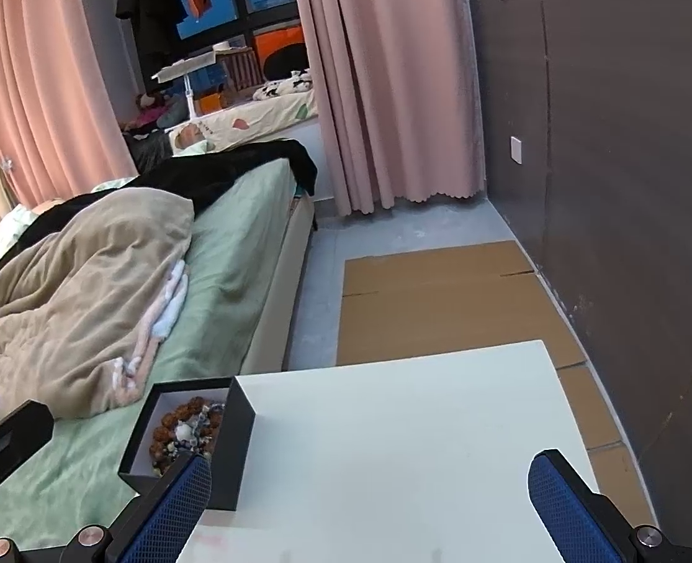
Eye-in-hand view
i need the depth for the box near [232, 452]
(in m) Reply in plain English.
The depth of the box near [232, 452] is 0.312 m.

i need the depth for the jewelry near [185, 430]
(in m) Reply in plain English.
The depth of the jewelry near [185, 430] is 0.336 m.

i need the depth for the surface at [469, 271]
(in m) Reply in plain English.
The depth of the surface at [469, 271] is 1.293 m.

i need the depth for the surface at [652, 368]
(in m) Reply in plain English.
The depth of the surface at [652, 368] is 0.562 m.

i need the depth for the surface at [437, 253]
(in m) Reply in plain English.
The depth of the surface at [437, 253] is 1.432 m.

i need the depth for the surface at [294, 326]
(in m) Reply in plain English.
The depth of the surface at [294, 326] is 1.236 m.

